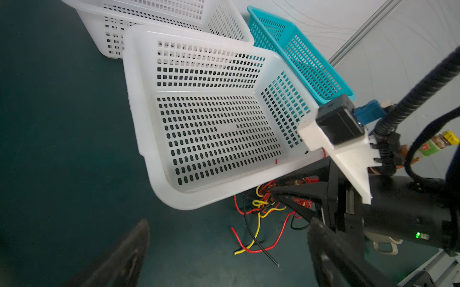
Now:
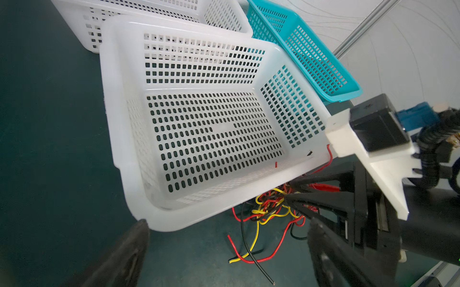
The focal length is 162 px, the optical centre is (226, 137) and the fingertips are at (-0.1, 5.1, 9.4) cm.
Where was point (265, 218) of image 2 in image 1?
[265, 211]
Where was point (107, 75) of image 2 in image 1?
[130, 77]
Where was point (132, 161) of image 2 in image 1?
[154, 150]
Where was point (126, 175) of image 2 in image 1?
[150, 161]
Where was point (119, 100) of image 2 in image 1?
[141, 98]
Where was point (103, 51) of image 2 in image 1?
[126, 57]
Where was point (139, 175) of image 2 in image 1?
[160, 162]
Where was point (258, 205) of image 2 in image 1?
[259, 198]
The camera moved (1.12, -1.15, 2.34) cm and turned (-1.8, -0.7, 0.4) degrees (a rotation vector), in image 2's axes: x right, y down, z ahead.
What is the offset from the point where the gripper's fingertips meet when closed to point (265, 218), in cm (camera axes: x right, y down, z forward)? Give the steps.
Match in image 1: (265, 211)
Lens distortion: small
With the camera's turn undone = (265, 211) rotated by (1.8, 0.7, -0.4) degrees = (267, 205)
Disparity in y = 205 - 218 = -13 px
Pixels from centre = 205 - 137 = 68 px
Depth = (focal length × move down - pixels from centre × move ahead) / disparity = (162 × (-1.15) - 68 × 2.34) / (-13) = (-186.3 - 159.12) / (-13) = -345.42 / (-13) = 26.6 cm
Right of the camera ≈ 6.3 cm
Down from the camera ≈ 12.5 cm
From the fingertips = (right, down, depth) - fingertips = (6.3, 12.5, 26.6) - (-0.1, 5.1, 9.4) = (6.4, 7.4, 17.2) cm
Between the fingers? no
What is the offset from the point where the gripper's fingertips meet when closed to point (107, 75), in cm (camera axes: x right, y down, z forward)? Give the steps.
Match in image 1: (130, 77)
Lens distortion: small
With the camera's turn undone = (130, 77) rotated by (1.8, 0.7, -0.4) degrees = (131, 72)
Disparity in x = 131 - 107 = 24 px
Pixels from centre = 131 - 226 = -95 px
Depth = (focal length × move right - pixels from centre × move ahead) / disparity = (162 × 1.12 - (-95) × 2.34) / 24 = (181.44 - (-222.3)) / 24 = 403.74 / 24 = 16.8 cm
Right of the camera ≈ -12.4 cm
Down from the camera ≈ -6.1 cm
From the fingertips = (right, down, depth) - fingertips = (-12.4, -6.1, 16.8) - (-0.1, 5.1, 9.4) = (-12.3, -11.2, 7.4) cm
Between the fingers? no
